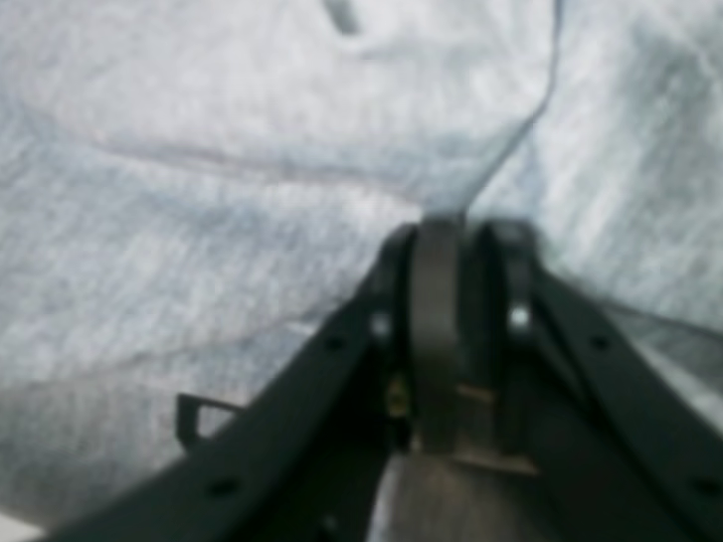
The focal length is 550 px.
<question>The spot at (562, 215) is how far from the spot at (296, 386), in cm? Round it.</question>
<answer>6 centimeters</answer>
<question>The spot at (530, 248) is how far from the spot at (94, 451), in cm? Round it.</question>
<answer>11 centimeters</answer>
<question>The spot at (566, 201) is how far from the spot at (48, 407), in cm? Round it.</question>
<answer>12 centimeters</answer>
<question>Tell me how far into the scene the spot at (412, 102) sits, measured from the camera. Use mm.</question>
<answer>106 millimeters</answer>
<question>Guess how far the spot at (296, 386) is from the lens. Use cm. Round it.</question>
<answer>8 centimeters</answer>
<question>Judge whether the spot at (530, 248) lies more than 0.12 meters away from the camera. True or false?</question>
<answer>False</answer>
